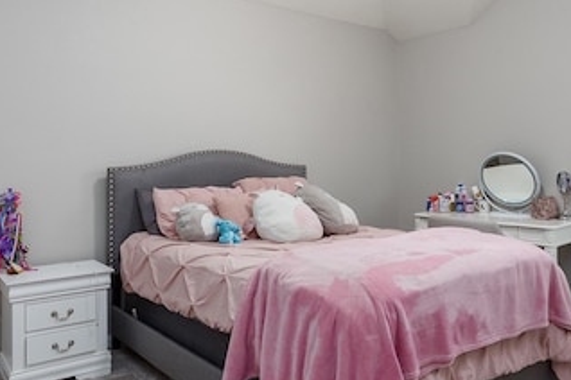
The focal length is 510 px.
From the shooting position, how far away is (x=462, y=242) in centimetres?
247

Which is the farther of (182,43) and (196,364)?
(182,43)

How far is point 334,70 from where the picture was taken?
474cm

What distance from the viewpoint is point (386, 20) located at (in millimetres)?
4921

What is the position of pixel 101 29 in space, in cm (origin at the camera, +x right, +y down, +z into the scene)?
(-124, -110, 346)

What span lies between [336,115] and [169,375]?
2.83m

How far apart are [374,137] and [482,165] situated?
44.7 inches

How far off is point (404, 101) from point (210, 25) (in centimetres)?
217

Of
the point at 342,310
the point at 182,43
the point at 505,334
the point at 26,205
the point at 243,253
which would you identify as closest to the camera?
the point at 342,310

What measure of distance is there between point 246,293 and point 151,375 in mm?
1295

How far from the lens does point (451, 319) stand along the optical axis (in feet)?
6.41

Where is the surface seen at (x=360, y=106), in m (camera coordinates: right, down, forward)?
(0.74, -0.83, 4.95)

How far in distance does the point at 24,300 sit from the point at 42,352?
309 millimetres

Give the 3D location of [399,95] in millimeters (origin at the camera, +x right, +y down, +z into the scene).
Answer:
(1183, -979, 5174)

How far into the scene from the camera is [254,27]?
421 cm

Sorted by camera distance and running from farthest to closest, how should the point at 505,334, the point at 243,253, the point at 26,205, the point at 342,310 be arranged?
the point at 26,205, the point at 243,253, the point at 505,334, the point at 342,310

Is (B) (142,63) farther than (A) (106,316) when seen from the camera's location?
Yes

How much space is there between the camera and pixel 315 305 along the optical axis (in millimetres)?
1797

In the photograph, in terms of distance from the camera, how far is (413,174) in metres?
5.06

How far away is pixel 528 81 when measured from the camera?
159 inches

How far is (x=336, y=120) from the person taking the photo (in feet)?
15.7

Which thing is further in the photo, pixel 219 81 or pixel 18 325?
pixel 219 81

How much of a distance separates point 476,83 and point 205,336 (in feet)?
10.7
